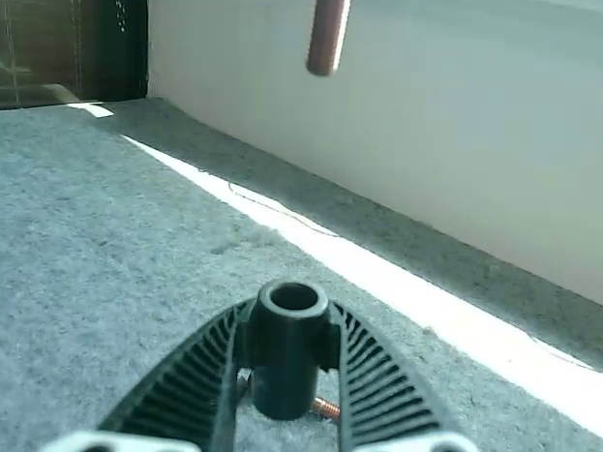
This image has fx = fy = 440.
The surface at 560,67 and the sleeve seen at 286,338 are 415 millimeters apart.
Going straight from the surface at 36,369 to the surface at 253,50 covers 481 millimeters.
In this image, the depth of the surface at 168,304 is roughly 325 millimeters.
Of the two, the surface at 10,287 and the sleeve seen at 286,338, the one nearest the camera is the sleeve seen at 286,338.
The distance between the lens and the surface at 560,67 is 395 millimeters.
